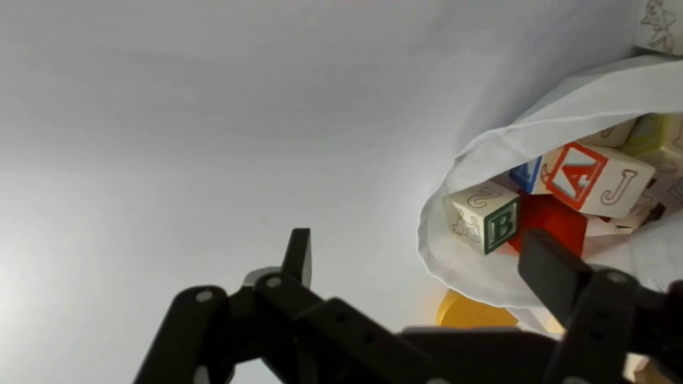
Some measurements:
How far is pixel (668, 274) beyond pixel (165, 83) as seen from the camera, in centimeters? Tell me briefly.
Roughly 3.4 cm farther from the camera.
What's the 3D distance pixel (477, 61) to pixel (75, 218), in centimeters? Tell me briefly.
Around 22.5 cm, point to point.
I need to know which is nearer the camera, pixel (1, 69) or pixel (75, 218). Tell me briefly.
Pixel (1, 69), I think.
need distance pixel (165, 83) to pixel (346, 232)
(Unit: centimeters) Tell me briefly.
13.0 cm
does pixel (130, 223) exceed 16 cm in distance from the camera
Answer yes or no.
Yes
How far is pixel (346, 232) from where the picture was taken, in centimeters? Tell me briefly.
About 24.5 cm from the camera.
Tell me the distance between the camera and pixel (477, 61). (Unit: centimeters) Answer in a sentence.
It's 20.7 cm away.
How much is the distance from pixel (668, 274) to pixel (130, 223), in centimeters? Tell me briefly.
Somewhere around 28.9 cm.
